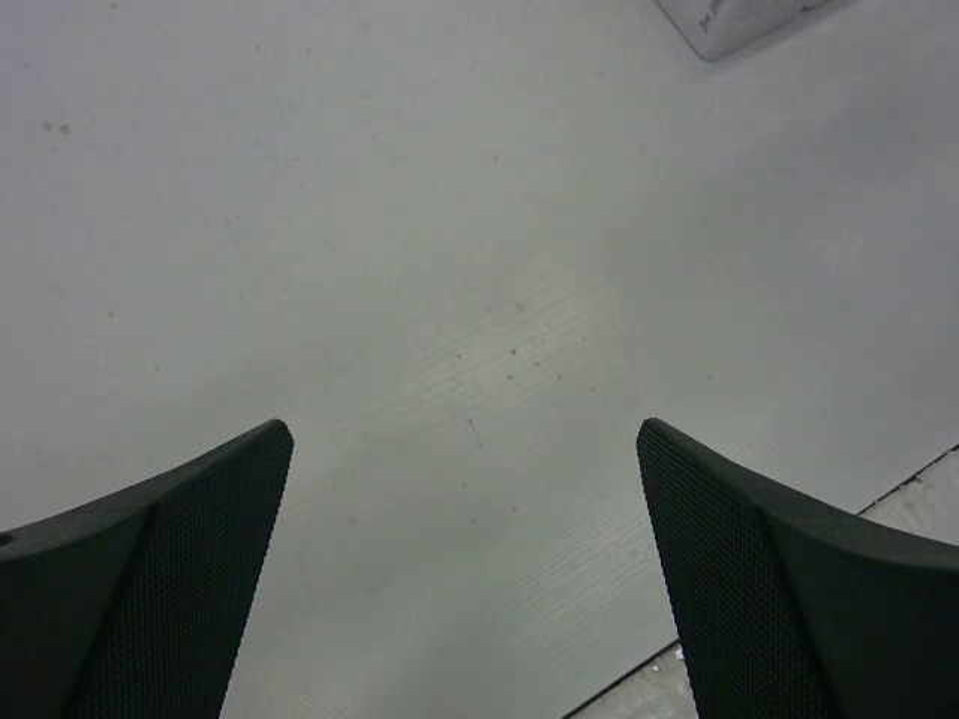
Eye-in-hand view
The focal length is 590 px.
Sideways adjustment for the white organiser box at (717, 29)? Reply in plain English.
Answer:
The lateral move that lines the hand up with the white organiser box is 165 mm right.
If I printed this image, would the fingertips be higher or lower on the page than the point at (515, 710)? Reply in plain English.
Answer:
The fingertips are higher in the image.
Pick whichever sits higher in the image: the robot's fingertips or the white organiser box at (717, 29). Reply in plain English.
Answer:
The white organiser box at (717, 29) is higher in the image.
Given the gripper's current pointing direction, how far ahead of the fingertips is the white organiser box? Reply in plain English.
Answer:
Counting only the direction the gripper points, the white organiser box is ahead of the jaw tips by 347 mm.
